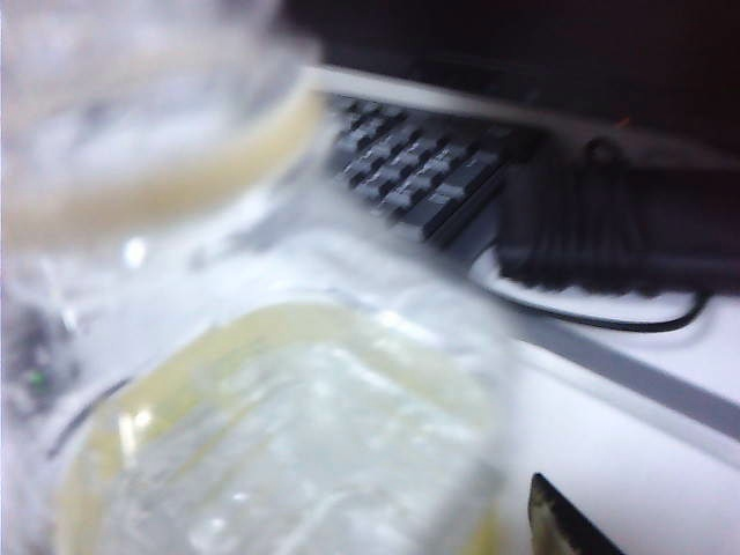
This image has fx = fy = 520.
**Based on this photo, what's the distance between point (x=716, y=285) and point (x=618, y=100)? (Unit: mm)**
Between point (x=716, y=285) and point (x=618, y=100), the distance is 86mm.

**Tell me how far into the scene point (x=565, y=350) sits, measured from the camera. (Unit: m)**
In camera coordinates, point (x=565, y=350) has a depth of 0.207m.

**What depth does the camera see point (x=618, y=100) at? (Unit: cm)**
Point (x=618, y=100) lies at roughly 18.3cm from the camera.

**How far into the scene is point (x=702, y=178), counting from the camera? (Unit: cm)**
In this image, the depth of point (x=702, y=178) is roughly 22.6cm.

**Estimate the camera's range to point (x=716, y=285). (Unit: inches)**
Point (x=716, y=285) sits 8.2in from the camera.

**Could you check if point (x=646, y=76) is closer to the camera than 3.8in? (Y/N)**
N

